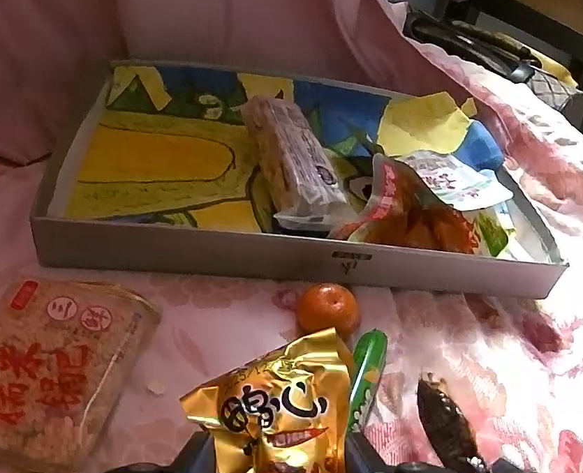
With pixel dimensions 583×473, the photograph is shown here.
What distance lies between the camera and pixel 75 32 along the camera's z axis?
1.425 feet

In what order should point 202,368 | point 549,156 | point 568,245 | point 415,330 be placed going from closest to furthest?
point 202,368 < point 415,330 < point 568,245 < point 549,156

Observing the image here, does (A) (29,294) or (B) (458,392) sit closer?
(A) (29,294)

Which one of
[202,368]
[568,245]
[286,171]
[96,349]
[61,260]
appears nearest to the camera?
[96,349]

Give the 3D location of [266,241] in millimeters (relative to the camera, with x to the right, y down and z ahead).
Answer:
(-14, 3, 291)

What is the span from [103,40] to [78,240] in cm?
26.8

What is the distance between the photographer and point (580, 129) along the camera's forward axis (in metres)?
0.733

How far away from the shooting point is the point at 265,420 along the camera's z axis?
0.155 meters

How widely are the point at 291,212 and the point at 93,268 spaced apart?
0.405 ft

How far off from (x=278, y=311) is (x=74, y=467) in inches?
5.82

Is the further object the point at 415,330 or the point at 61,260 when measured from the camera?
the point at 415,330

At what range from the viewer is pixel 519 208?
1.327 feet

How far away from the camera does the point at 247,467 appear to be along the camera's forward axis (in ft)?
0.480

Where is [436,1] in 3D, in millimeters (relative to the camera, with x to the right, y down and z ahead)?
(280, -470, 914)

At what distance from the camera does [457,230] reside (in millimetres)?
340

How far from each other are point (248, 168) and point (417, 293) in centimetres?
16.4

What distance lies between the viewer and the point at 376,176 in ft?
1.003

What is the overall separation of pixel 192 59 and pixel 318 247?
301mm

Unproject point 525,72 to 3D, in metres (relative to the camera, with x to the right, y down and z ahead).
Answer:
(0.318, -0.235, 0.638)

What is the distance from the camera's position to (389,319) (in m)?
0.310

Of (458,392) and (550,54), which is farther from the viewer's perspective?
(550,54)

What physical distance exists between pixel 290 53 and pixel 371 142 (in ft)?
0.450

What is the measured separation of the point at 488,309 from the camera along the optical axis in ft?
1.129
